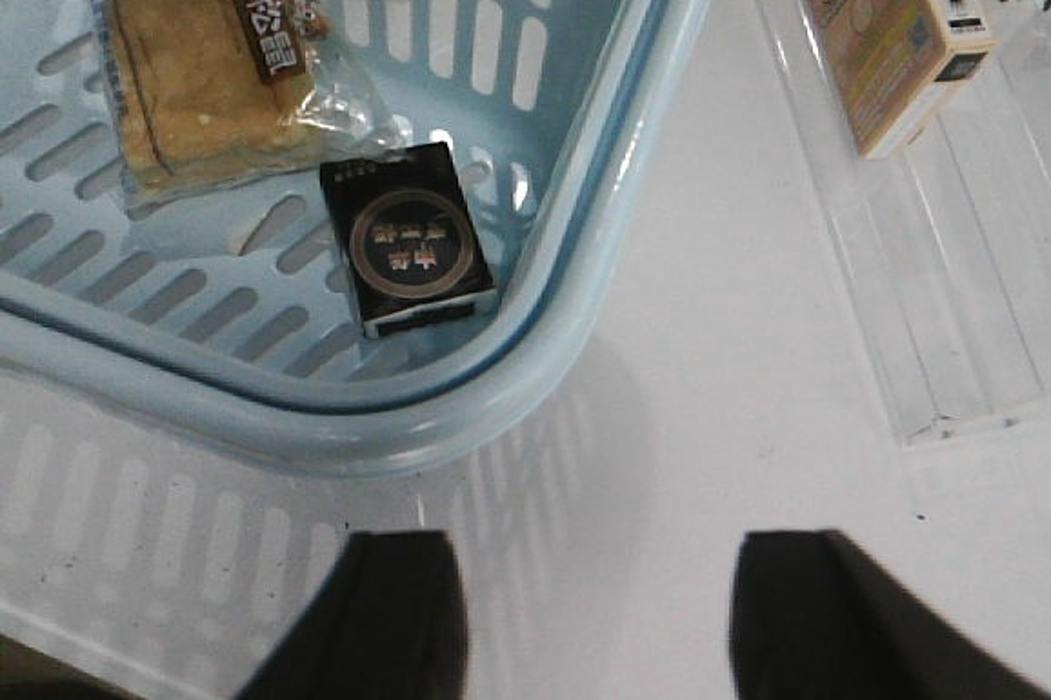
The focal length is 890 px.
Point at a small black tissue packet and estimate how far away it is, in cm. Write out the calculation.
Pixel: (397, 208)
Edges: (386, 158), (432, 323)
Apparent size = √((432 − 386)² + (323 − 158)²) = 171 px
True size ≈ 7.3 cm
Depth = focal length × true size / apparent size = 890 × 7.3 / 171 = 38.0 cm
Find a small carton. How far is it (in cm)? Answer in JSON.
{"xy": [902, 33], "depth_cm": 39.6}
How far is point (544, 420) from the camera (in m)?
0.38
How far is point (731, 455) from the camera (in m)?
0.39
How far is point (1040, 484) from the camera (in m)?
0.41
